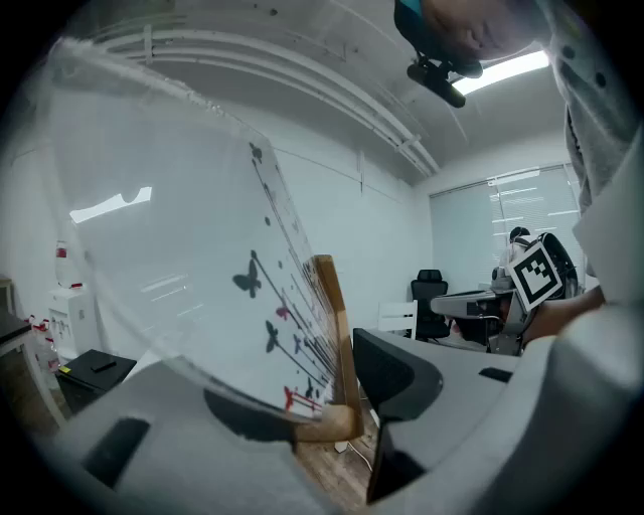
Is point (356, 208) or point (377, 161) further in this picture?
point (377, 161)

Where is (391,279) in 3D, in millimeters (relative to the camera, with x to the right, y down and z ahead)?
(932, 298, 1917)

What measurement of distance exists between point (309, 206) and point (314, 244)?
0.348 metres

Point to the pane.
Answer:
(201, 252)

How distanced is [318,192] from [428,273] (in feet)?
6.196

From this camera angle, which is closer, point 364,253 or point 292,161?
point 292,161

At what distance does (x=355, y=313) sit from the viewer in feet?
5.093

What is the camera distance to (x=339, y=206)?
149.6 cm

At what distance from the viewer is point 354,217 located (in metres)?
1.599

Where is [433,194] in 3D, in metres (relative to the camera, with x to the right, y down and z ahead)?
(1.842, -1.038, 2.093)

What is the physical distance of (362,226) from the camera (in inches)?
65.32

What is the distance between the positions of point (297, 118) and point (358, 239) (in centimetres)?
151.0

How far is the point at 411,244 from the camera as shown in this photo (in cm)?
224.2

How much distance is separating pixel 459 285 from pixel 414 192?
1741mm

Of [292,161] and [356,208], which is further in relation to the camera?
[356,208]

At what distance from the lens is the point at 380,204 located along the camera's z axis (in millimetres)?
1868

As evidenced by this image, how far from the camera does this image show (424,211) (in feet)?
7.316

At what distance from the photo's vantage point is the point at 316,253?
1333mm
